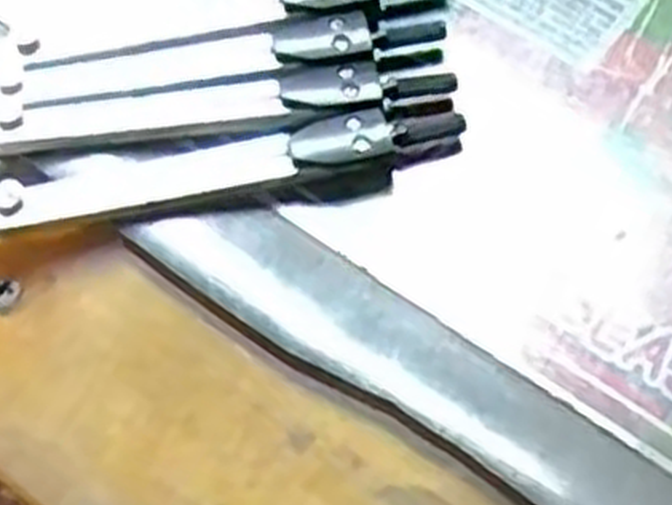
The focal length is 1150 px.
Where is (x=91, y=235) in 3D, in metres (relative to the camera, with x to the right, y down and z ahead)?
(-0.054, -0.004, 0.254)

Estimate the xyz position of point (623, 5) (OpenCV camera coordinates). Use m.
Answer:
(0.071, -0.061, 0.289)

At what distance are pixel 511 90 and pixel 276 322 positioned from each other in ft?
0.277

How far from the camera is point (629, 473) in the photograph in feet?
0.747

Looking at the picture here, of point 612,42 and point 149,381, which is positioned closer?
point 149,381

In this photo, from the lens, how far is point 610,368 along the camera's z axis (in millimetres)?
241

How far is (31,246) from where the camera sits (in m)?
0.253

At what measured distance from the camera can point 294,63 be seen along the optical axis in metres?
0.271

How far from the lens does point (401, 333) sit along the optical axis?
0.243 m

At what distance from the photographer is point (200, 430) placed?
236 mm

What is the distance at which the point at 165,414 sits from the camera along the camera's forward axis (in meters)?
0.237

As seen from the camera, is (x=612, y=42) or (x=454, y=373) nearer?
(x=454, y=373)

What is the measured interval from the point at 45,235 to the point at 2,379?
0.111ft

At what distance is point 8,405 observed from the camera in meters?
0.237

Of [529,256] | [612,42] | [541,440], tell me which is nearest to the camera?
[541,440]

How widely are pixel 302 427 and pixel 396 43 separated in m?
0.097

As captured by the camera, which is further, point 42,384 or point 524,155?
point 524,155

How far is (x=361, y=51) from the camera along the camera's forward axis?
0.894 feet

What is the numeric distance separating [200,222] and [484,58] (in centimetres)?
8.2

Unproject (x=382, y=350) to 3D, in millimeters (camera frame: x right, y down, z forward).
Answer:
(10, 21, 240)

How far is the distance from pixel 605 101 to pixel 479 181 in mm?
37

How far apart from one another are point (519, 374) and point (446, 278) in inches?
1.09

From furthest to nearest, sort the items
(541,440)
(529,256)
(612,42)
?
1. (612,42)
2. (529,256)
3. (541,440)
